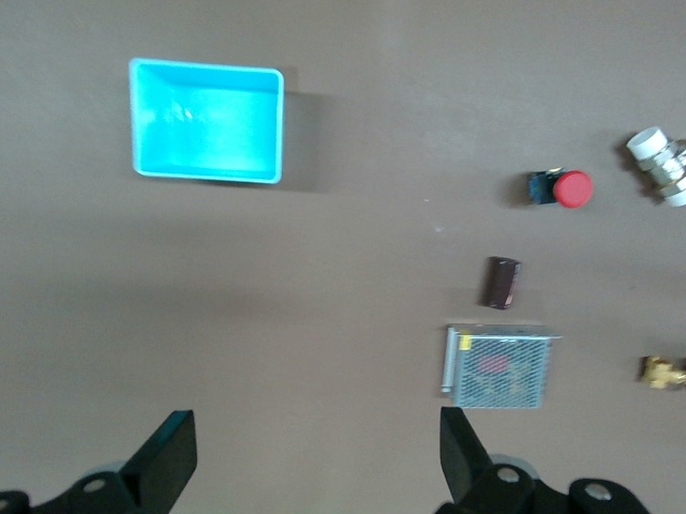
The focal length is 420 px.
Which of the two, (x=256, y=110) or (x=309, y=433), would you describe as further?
(x=309, y=433)

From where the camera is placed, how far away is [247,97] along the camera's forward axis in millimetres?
468

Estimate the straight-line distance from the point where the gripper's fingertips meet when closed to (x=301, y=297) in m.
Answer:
0.361

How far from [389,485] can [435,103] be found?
517mm

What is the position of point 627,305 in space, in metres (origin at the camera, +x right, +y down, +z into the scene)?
(0.368, 0.058, 0.539)

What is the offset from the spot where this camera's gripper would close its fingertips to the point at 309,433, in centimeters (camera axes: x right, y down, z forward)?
(-4.0, 17.3, 40.2)

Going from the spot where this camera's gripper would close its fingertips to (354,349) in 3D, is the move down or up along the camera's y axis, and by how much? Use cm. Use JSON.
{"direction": "down", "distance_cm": 5.2}

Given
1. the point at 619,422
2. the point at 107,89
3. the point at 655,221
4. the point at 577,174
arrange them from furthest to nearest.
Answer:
the point at 619,422
the point at 655,221
the point at 107,89
the point at 577,174

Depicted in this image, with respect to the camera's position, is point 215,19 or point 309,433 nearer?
point 215,19

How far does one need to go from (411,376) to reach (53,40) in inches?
22.60

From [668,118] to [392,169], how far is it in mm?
331

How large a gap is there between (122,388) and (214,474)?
175mm

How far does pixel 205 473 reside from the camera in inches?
22.67

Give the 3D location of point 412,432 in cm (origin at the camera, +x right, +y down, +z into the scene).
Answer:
(9.1, 23.5, 57.1)

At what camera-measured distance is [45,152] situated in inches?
18.64

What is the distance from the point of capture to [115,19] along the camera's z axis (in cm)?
44.6

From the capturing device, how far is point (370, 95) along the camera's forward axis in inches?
18.57

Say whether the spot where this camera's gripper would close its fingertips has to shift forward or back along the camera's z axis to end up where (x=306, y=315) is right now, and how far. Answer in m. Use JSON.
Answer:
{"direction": "forward", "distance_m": 0.364}

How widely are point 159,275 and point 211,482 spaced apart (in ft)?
0.998

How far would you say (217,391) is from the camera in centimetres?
54.8

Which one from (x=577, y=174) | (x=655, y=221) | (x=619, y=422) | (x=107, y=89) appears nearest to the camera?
(x=577, y=174)

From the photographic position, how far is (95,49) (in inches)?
17.79

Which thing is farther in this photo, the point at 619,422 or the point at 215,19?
the point at 619,422

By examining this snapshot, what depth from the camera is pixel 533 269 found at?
52.4 centimetres

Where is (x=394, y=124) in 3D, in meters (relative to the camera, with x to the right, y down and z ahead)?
(0.056, -0.158, 0.479)

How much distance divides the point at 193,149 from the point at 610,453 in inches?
27.38

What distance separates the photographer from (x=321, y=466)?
579 mm
